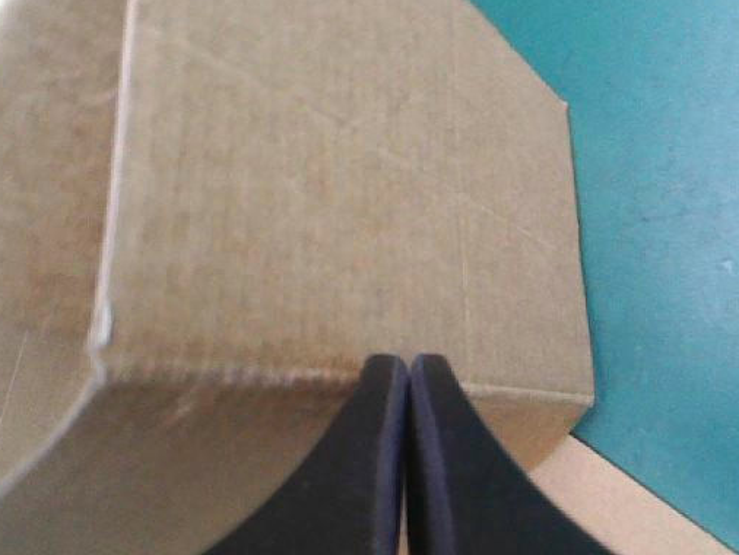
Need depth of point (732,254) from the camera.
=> 21.3 centimetres
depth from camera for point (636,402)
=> 22.5 centimetres
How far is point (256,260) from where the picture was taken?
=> 10.9 centimetres
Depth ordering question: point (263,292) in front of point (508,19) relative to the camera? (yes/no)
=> yes
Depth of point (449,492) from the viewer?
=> 8.1 centimetres
